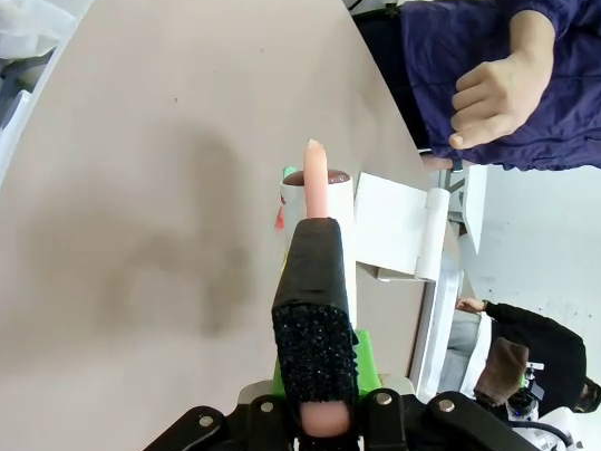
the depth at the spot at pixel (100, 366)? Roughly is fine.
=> 7 in or so.
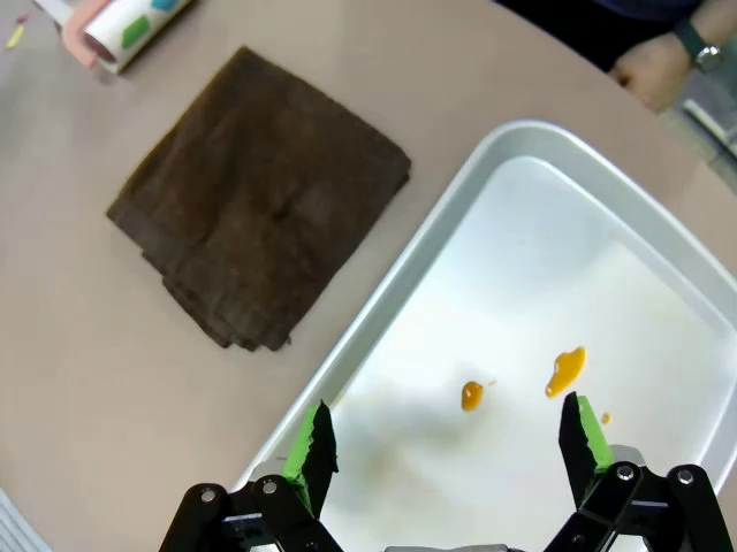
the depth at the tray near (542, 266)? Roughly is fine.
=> 10 in or so.
